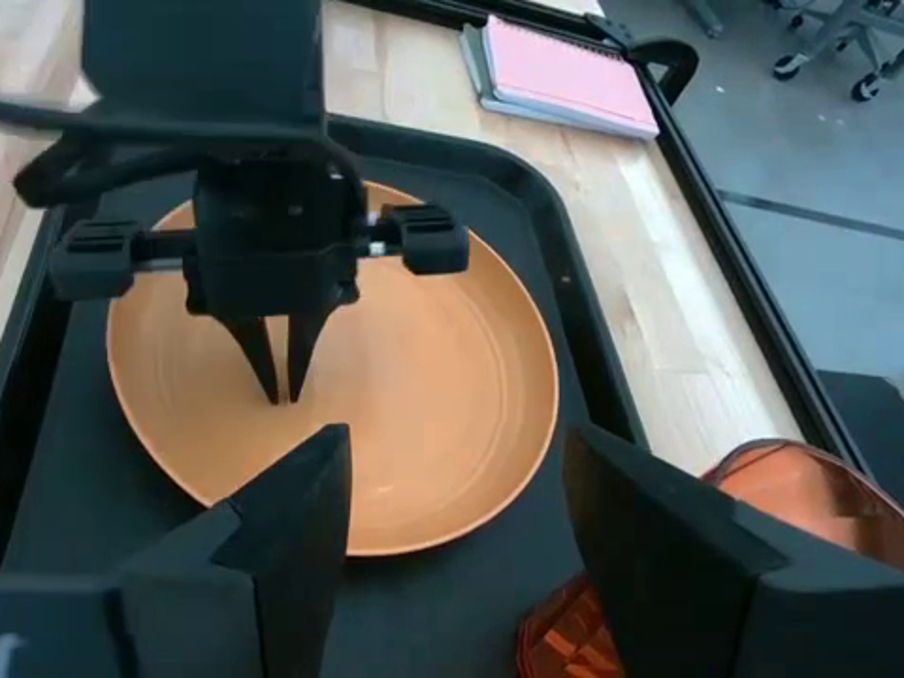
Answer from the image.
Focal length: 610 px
* **three-part gripper move to the tray at 64,498:** left 163 millimetres, down 107 millimetres, forward 136 millimetres
